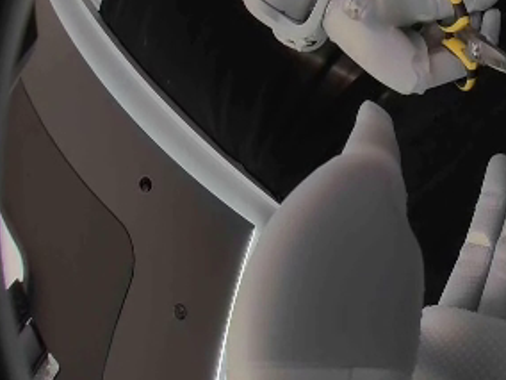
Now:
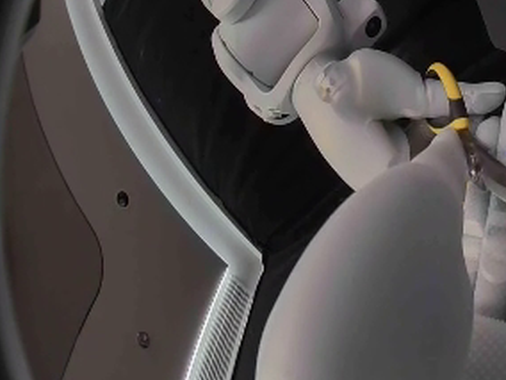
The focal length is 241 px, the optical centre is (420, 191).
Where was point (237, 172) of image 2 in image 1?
[254, 133]
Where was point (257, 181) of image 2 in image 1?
[275, 138]
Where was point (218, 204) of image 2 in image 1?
[239, 169]
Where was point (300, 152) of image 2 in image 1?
[314, 102]
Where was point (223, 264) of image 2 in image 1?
[250, 225]
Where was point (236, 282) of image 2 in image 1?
[264, 241]
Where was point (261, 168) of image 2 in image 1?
[277, 125]
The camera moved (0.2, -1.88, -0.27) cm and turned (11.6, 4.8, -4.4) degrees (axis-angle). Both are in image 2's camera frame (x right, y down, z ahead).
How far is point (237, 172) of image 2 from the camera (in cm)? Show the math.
Same point in image 1: (254, 133)
Lens distortion: too large to triangulate
Depth by eye ≈ 118.1 cm
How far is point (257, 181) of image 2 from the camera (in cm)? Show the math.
Same point in image 1: (275, 138)
Lens distortion: too large to triangulate
Depth by eye ≈ 123.6 cm
